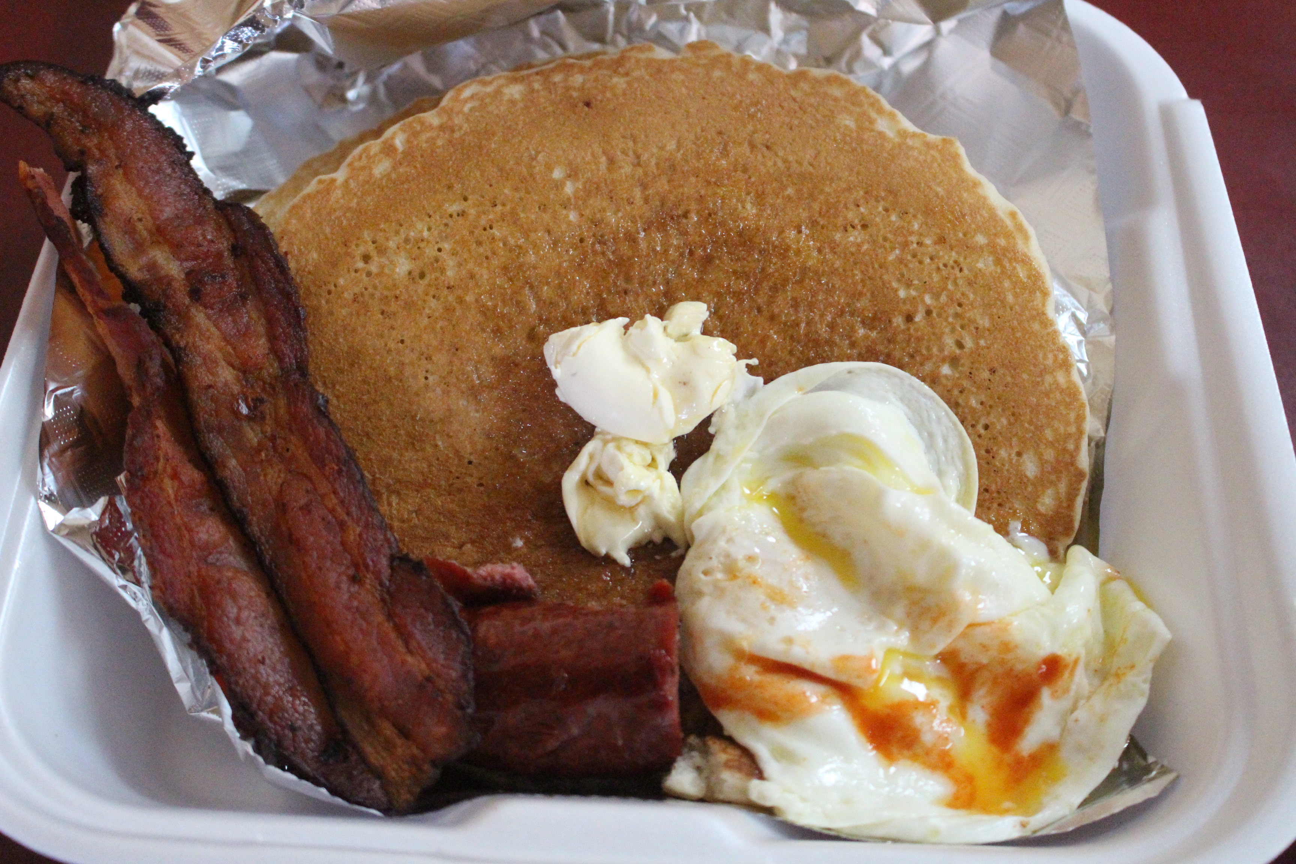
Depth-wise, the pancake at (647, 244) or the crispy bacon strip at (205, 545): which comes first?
The crispy bacon strip.
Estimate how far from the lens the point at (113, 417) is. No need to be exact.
216 mm.
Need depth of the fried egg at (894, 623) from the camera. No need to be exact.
198 mm.
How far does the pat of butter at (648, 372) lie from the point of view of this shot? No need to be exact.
209 mm.
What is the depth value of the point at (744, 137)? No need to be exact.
242 mm.
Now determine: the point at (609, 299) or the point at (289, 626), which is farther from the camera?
The point at (609, 299).
